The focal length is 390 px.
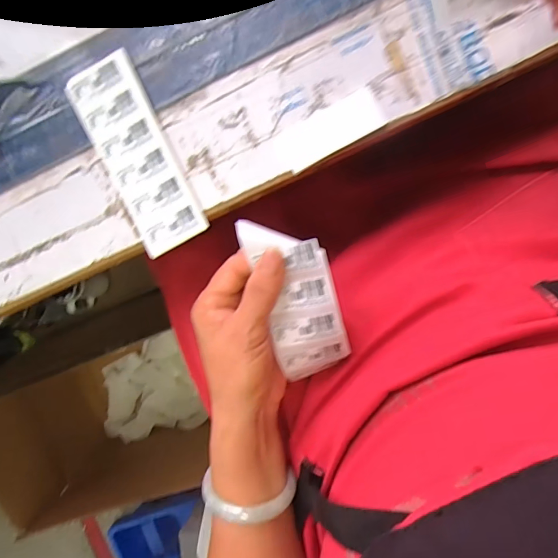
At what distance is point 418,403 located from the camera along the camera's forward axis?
0.240 metres

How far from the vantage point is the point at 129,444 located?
1.053m

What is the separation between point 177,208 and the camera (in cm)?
31.3

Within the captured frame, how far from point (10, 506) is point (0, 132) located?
0.792 m

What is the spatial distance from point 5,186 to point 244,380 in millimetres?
274

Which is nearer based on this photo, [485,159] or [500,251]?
[500,251]

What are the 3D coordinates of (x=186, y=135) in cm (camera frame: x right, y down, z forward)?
(-7.4, -11.5, 31.6)

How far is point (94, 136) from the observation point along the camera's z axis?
1.041 feet

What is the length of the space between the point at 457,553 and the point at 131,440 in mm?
1063

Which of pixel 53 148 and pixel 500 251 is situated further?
pixel 53 148

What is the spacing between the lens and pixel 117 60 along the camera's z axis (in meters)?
0.313

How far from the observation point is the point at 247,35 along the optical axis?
30.4 cm

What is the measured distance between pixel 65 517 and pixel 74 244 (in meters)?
0.853

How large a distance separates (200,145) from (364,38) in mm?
147

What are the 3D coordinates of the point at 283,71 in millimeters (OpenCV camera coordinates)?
(3, -160, 303)

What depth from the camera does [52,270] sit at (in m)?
0.345

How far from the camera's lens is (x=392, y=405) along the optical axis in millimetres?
254

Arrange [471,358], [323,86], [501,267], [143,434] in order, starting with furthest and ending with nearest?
[143,434] → [323,86] → [501,267] → [471,358]

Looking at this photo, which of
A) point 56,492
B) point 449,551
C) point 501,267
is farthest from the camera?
point 56,492

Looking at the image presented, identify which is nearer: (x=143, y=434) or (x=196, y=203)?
(x=196, y=203)

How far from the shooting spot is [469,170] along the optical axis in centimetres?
35.9

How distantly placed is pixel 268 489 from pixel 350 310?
0.147m

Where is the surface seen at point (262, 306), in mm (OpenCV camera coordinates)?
(-11, 18, 253)
